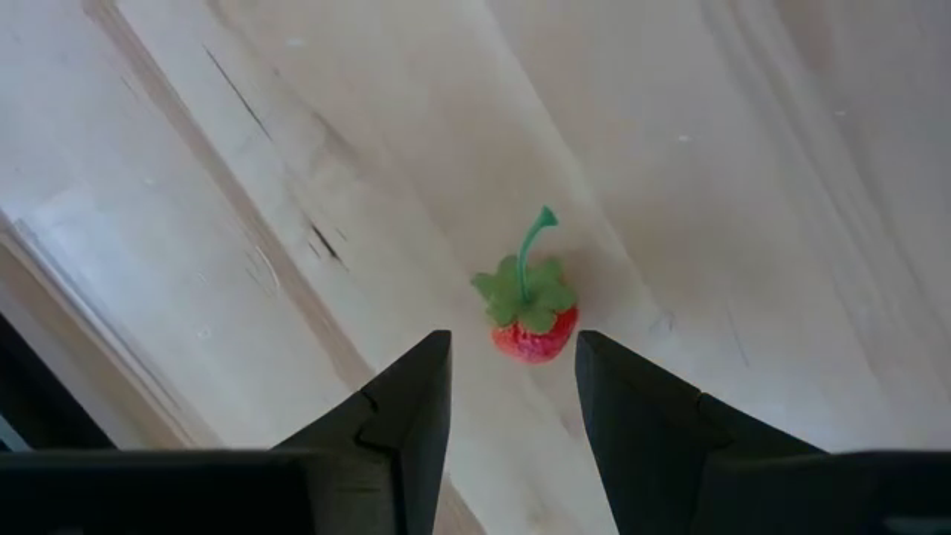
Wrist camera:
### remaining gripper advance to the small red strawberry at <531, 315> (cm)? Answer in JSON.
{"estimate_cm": 2.6}

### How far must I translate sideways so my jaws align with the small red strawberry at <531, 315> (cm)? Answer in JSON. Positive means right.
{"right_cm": 0.4}

